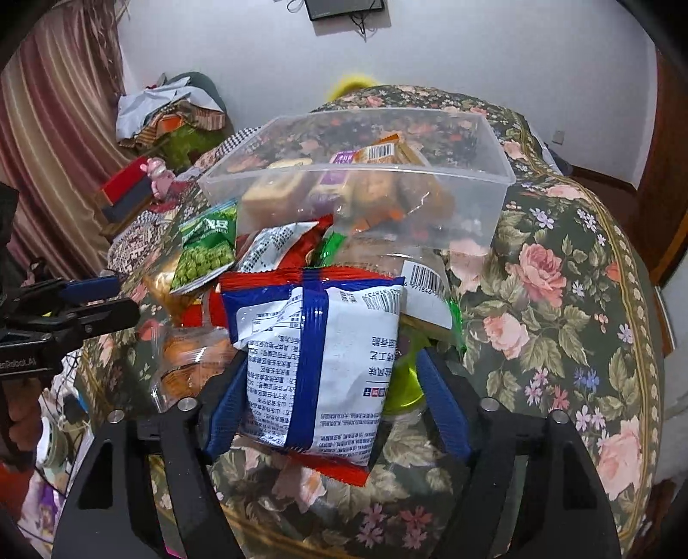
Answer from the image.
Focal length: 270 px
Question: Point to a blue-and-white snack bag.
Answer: [317, 360]

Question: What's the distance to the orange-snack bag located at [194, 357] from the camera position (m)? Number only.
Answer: 0.128

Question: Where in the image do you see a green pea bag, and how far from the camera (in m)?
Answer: [207, 253], 0.161 m

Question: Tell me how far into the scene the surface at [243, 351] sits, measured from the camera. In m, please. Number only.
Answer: 0.100

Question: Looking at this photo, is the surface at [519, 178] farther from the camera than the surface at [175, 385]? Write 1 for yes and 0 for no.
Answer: 1

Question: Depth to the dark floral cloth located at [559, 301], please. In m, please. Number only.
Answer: 0.149

